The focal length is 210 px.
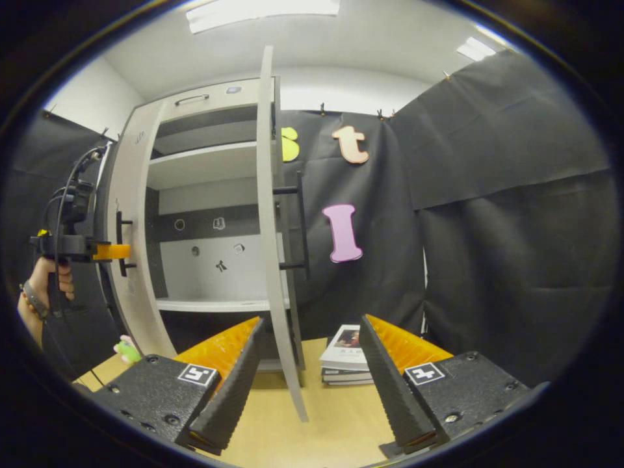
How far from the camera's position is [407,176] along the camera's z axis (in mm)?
1072

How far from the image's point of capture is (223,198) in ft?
2.342

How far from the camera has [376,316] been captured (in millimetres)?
1017

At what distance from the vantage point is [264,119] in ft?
0.684

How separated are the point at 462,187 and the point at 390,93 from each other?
1107 mm

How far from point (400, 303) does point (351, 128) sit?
1.181 m

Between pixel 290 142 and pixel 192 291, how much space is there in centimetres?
95.5

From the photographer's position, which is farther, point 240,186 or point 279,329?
point 240,186

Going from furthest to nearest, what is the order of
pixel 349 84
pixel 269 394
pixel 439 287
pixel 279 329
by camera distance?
1. pixel 349 84
2. pixel 439 287
3. pixel 269 394
4. pixel 279 329

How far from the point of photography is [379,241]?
1036 millimetres

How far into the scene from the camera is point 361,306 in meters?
1.010

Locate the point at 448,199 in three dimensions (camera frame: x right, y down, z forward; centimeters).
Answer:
(62.4, -18.4, 79.0)

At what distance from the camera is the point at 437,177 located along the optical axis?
83.4cm

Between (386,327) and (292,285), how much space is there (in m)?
0.343

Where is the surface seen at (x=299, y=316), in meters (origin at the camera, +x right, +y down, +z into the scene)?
(-0.062, 0.464, 0.961)

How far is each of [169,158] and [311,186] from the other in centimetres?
71.0

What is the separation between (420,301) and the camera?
1.027 m

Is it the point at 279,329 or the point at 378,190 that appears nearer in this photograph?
the point at 279,329

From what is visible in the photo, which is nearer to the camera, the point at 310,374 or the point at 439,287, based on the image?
the point at 310,374

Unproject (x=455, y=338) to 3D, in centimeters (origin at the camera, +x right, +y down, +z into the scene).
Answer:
(72.1, 58.3, 72.9)

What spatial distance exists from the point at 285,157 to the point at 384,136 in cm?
62.9

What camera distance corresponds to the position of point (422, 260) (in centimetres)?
103.4

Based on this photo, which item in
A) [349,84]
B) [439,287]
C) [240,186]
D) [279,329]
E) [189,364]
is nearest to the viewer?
[189,364]
